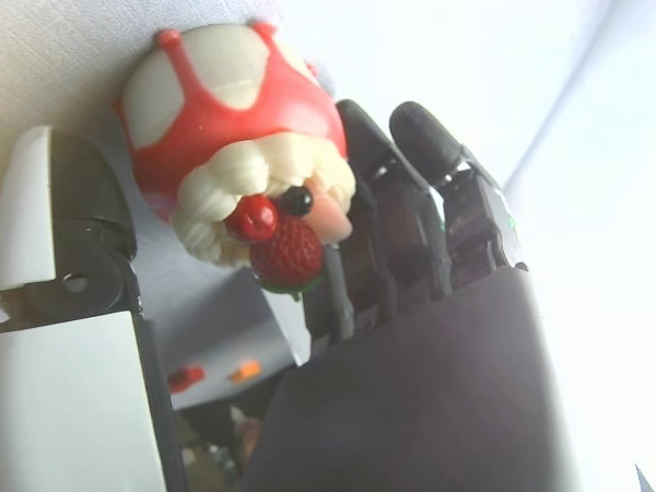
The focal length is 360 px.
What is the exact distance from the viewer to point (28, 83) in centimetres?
9.6

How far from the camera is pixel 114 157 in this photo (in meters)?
0.128

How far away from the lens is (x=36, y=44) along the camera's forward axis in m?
0.091

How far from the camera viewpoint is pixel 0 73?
9.1 centimetres

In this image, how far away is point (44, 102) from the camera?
0.334 feet

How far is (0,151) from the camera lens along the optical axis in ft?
0.349

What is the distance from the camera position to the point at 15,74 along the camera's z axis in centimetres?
9.3

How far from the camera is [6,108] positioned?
0.098 metres
